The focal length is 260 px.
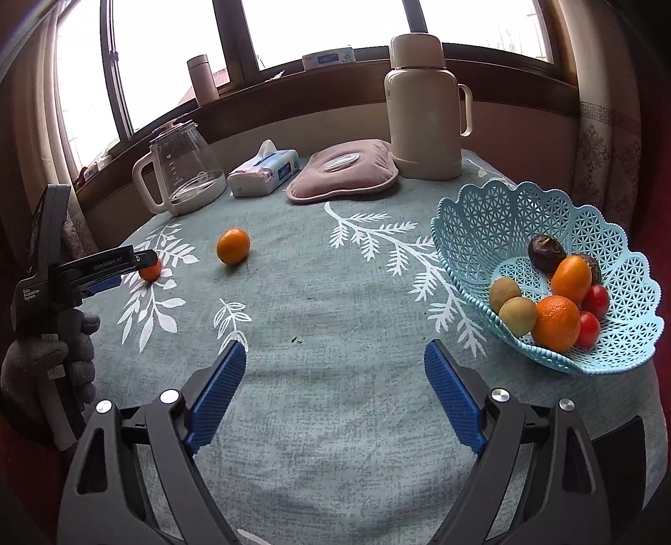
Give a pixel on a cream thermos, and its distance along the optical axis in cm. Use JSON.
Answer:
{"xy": [424, 105], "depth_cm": 30.1}

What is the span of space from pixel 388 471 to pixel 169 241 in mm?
444

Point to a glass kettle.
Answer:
(180, 167)

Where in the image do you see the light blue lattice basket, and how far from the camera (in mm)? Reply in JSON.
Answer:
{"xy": [474, 218], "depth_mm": 210}

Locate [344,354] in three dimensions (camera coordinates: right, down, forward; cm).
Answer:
(0.8, 5.4, 17.1)

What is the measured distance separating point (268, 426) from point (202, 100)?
75.8 cm

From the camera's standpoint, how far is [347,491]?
0.097 metres

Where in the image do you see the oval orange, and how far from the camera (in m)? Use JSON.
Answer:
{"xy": [233, 245], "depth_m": 0.272}

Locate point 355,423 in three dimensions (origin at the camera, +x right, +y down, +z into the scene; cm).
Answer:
(1.3, 8.6, 13.2)

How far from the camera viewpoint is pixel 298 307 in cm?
21.1

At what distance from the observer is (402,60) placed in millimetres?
274

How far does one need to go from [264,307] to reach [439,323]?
0.146m

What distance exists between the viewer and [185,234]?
38.1 cm

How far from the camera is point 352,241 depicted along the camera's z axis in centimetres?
27.0

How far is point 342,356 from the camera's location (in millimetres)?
170

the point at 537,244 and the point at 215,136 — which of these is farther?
the point at 215,136

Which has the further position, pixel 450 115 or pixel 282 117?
pixel 282 117

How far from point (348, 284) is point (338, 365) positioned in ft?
0.256

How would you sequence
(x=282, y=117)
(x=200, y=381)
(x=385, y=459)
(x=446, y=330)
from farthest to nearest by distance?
(x=282, y=117)
(x=446, y=330)
(x=385, y=459)
(x=200, y=381)

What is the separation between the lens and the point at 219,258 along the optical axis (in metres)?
0.277

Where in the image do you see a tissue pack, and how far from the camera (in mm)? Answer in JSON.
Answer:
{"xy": [263, 169], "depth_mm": 418}

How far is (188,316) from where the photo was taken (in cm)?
23.2
